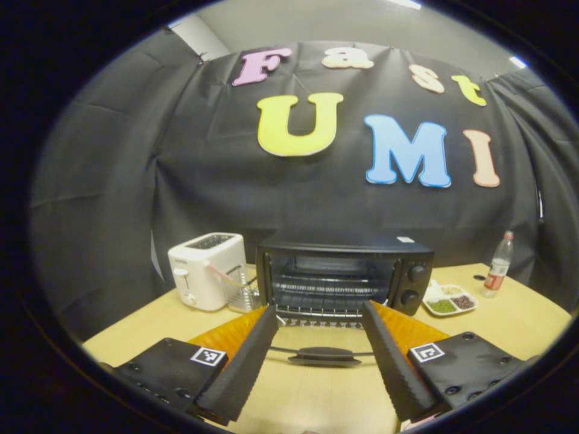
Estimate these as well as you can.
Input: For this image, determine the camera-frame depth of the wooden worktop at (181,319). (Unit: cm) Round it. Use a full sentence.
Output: The z-distance from the camera to the wooden worktop at (181,319) is 36cm.
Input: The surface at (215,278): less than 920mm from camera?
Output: Yes
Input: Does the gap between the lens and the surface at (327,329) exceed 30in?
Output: No
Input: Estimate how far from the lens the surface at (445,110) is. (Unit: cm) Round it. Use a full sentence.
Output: The surface at (445,110) appears at a camera distance of 52cm.
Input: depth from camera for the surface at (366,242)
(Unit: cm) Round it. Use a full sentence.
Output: The surface at (366,242) sits 37cm from the camera.
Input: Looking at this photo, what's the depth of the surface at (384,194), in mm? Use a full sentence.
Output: The distance from the camera to the surface at (384,194) is 614mm.
